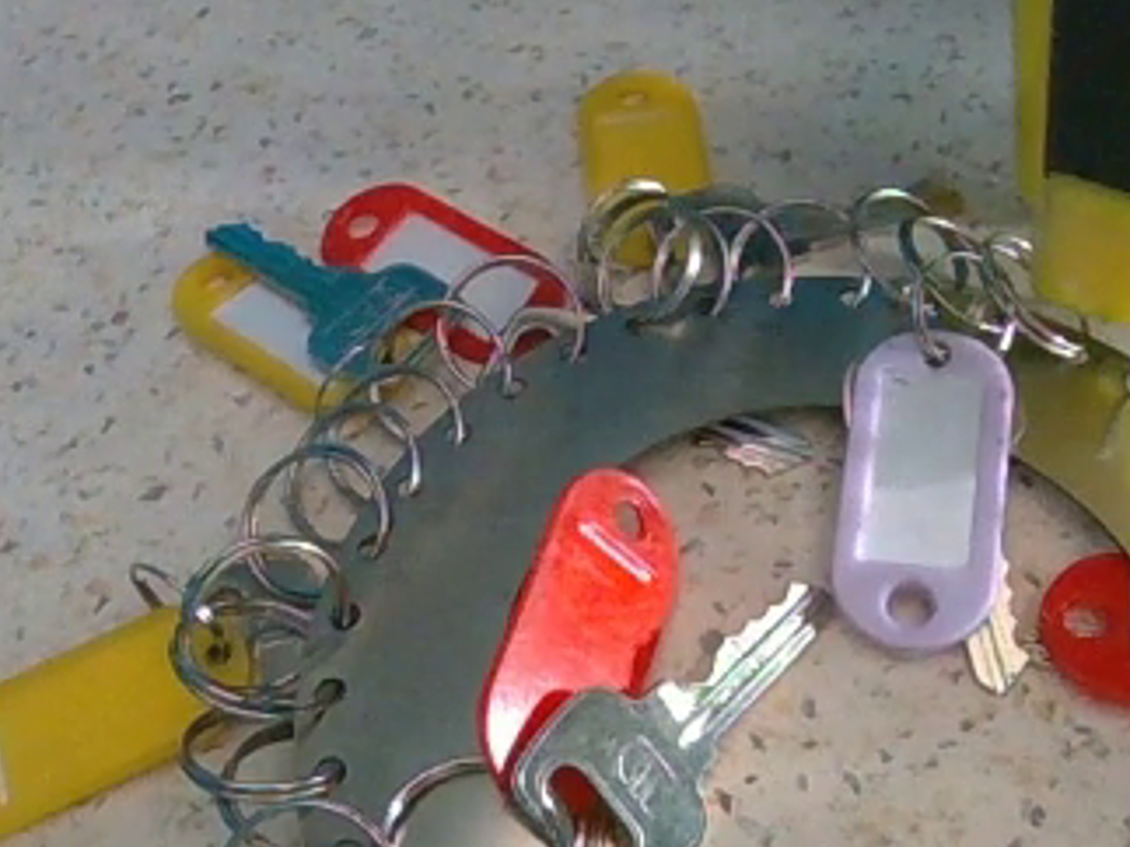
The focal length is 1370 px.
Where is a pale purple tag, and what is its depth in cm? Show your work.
Position in the image: (925, 491)
Edge pixels: (841, 489), (1005, 496)
Size in the image = sqrt((1005 - 841)^2 + (496 - 489)^2) = 164 px
Actual size: about 2.2 cm
Depth = focal length * actual size / size in the image = 1370 * 2.2 / 164 = 18.4 cm
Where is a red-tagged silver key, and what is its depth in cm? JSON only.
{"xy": [627, 782], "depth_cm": 16.6}
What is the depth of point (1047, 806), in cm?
16.8
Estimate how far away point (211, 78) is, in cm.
27.5
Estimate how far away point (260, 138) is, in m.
0.262
